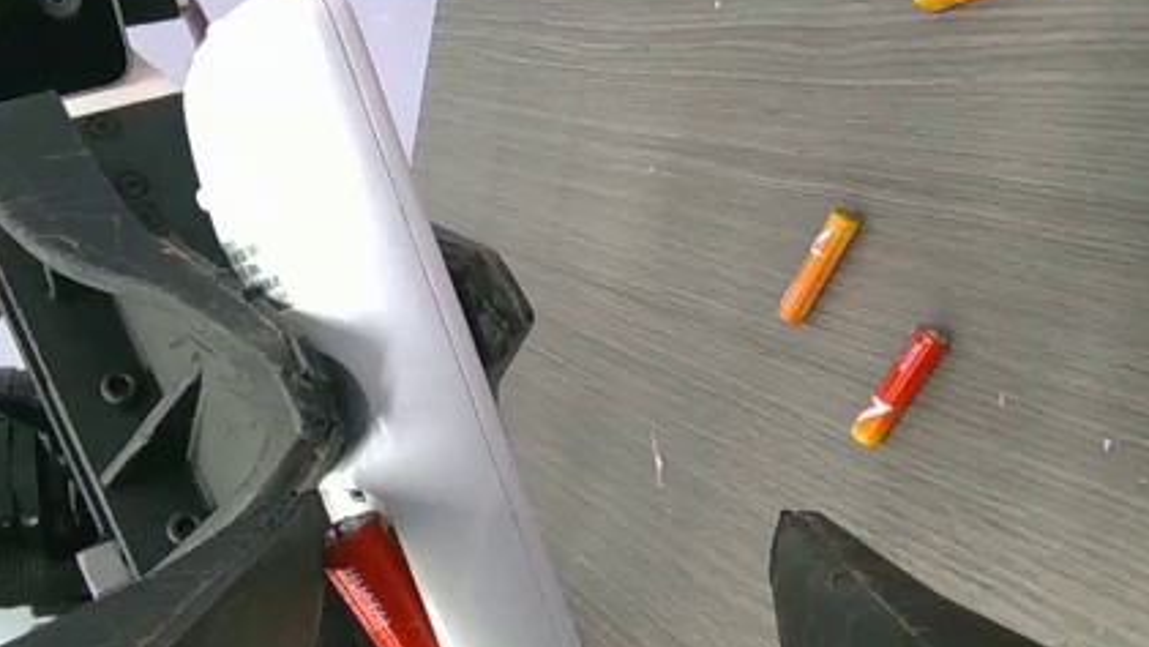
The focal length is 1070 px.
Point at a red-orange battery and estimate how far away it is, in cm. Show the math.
Position in the image: (929, 342)
Edge pixels: (860, 443), (938, 330)
Size in pixels = sqrt((938 - 860)**2 + (443 - 330)**2) = 137 px
Real size ~ 4.3 cm
Depth = focal length * real size / size in pixels = 1070 * 4.3 / 137 = 33.6 cm
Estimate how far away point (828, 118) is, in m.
0.370
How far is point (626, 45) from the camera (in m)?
0.477
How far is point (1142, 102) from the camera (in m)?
0.275
